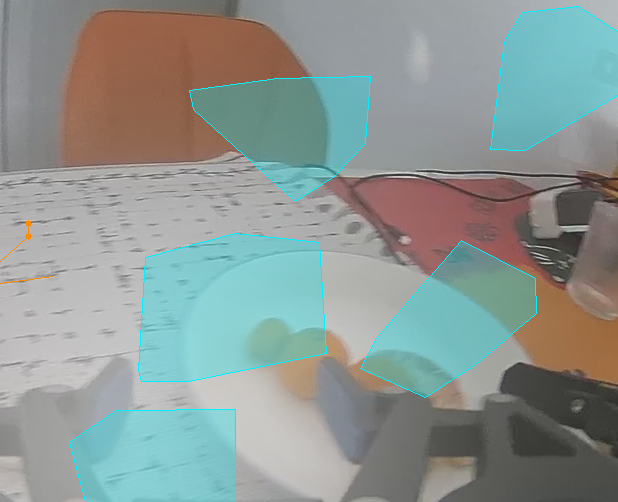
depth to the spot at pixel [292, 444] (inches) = 8.9
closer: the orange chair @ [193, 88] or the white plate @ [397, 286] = white plate
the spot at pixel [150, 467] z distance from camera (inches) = 7.8
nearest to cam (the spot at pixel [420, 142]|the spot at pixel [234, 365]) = spot at pixel [234, 365]
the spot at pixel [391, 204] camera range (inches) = 22.4
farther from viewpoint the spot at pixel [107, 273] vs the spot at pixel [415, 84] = spot at pixel [415, 84]
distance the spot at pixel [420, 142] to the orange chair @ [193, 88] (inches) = 20.4
